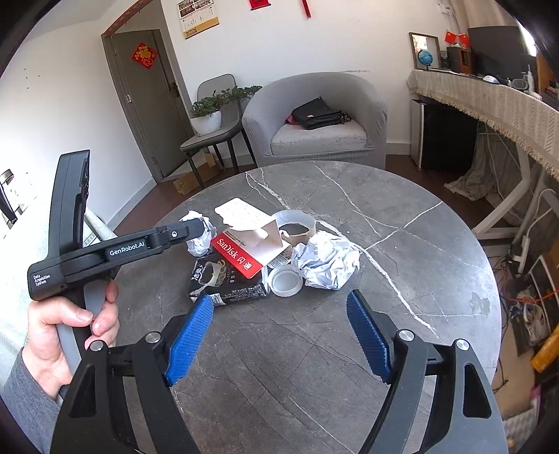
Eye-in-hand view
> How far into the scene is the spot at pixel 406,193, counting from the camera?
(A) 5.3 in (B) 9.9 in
(B) 9.9 in
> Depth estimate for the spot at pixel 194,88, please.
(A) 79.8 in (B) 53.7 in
(B) 53.7 in
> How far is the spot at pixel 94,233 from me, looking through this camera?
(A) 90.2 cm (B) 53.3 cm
(B) 53.3 cm
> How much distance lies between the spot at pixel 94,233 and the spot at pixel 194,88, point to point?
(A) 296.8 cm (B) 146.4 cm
(B) 146.4 cm
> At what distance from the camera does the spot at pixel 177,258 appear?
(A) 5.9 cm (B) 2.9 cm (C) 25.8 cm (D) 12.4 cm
(C) 25.8 cm
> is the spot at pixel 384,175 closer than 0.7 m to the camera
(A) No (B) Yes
(B) Yes
